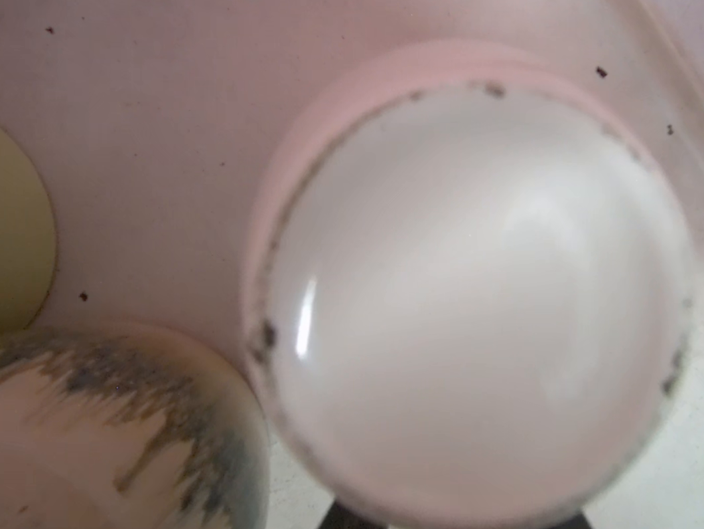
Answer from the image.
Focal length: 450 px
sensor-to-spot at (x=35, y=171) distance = 16.2 cm
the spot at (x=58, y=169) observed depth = 16.2 cm
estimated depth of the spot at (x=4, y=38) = 15.5 cm
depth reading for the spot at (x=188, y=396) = 13.4 cm
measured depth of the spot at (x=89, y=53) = 15.2 cm
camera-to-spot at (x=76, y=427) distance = 11.2 cm
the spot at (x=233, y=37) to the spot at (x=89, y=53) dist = 4.3 cm
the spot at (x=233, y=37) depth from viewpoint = 14.5 cm
